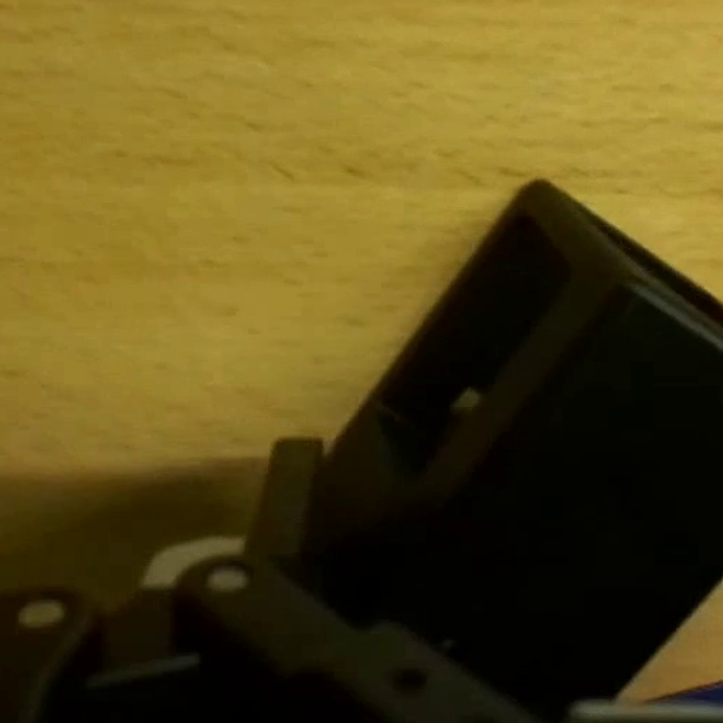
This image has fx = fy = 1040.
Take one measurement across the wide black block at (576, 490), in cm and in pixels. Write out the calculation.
True span: about 6.0 cm
Endpoints: (399, 359), (709, 589)
Apparent span = sqrt((709 - 399)^2 + (589 - 359)^2) = 386 px
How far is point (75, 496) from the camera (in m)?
0.18
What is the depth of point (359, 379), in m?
0.18
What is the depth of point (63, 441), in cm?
17.2
